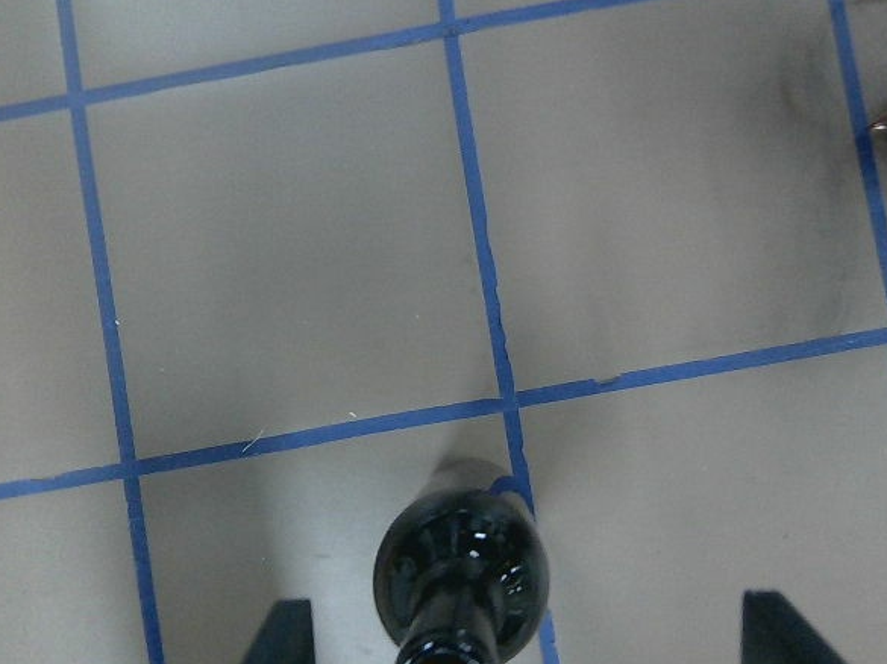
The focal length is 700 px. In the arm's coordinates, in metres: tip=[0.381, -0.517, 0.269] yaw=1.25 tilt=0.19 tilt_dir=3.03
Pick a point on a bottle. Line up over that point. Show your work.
Bottle: at (461, 564)
Going straight down, the gripper lands at: (514, 528)
Gap right in the image ≈ -0.021 m
Gap up in the image ≈ -0.010 m
Image right, in the arm's axes = (cos(yaw), sin(yaw)) = (cos(1.25), sin(1.25)) = (0.315, 0.949)
Image up, in the arm's axes = (-sin(yaw), cos(yaw)) = (-0.949, 0.315)
Move = gap right × image right + gap up × image up = -0.021 × (0.315, 0.949) + (-0.010) × (-0.949, 0.315) = (0.003, -0.023) m
Target = tip + move = (0.381, -0.517) + (0.003, -0.023) = (0.384, -0.540) m
Length of the move = √(0.003² + (-0.023)²) = 0.023 m
Already lined up (within 0.02 m)? 0.023 ≥ 0.02, so no
